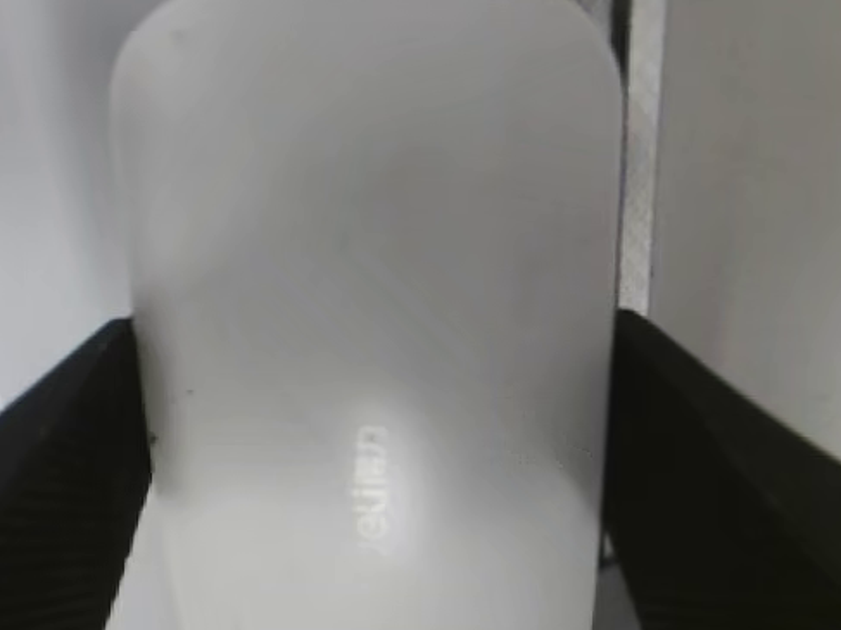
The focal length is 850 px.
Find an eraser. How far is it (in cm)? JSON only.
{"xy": [368, 311], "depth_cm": 10.4}
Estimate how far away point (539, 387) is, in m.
0.11
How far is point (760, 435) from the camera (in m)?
0.09
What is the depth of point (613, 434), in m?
0.11
